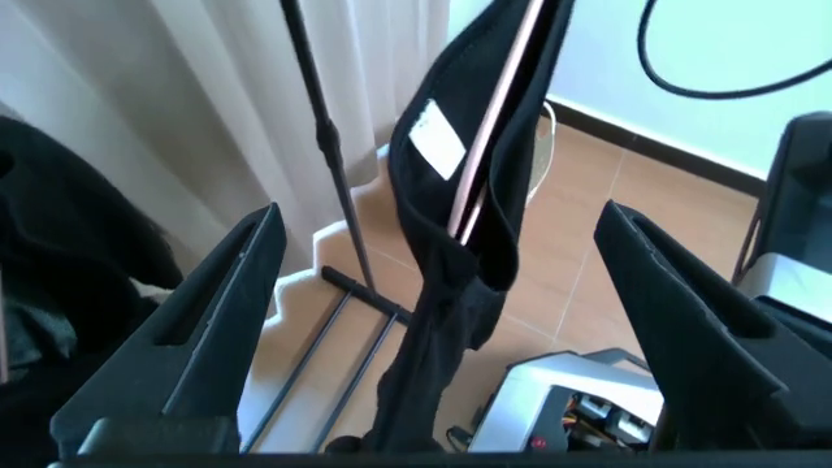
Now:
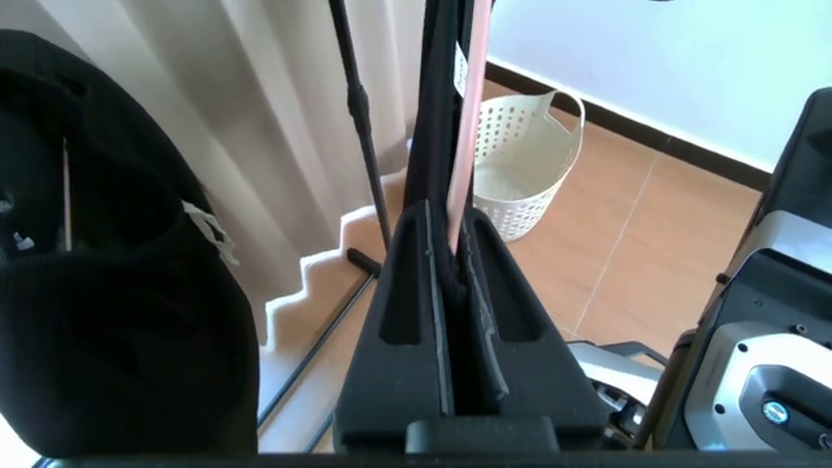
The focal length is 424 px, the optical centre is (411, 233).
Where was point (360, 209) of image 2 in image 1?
[332, 225]
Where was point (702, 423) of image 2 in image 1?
out of view
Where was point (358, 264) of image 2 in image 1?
[333, 282]
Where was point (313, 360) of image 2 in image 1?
[294, 387]
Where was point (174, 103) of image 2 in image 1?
[123, 144]
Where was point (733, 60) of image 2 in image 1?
[694, 61]
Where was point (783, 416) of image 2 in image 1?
out of view
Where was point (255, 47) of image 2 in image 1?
[210, 77]
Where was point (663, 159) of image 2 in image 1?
[630, 156]
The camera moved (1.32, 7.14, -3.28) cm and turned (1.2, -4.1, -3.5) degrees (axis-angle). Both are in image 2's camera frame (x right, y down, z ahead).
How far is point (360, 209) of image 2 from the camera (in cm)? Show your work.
Same point in image 1: (332, 225)
Lens distortion: small
Corrected for the turn = (332, 225) rotated by (-1.2, 4.1, 3.5) degrees = (363, 230)
Parallax in y = 230 - 209 = 21 px
Pixels from centre = 230 - 233 = -3 px
Depth = (focal length * move down - pixels from centre * move ahead) / parallax = (424 * 7.14 - (-3) * (-3.28)) / 21 = (3027.36 - 9.84) / 21 = 3017.52 / 21 = 143.7 cm
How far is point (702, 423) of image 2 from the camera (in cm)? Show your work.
Same point in image 1: out of view, so can't triangulate
Depth ~ 34.0 cm
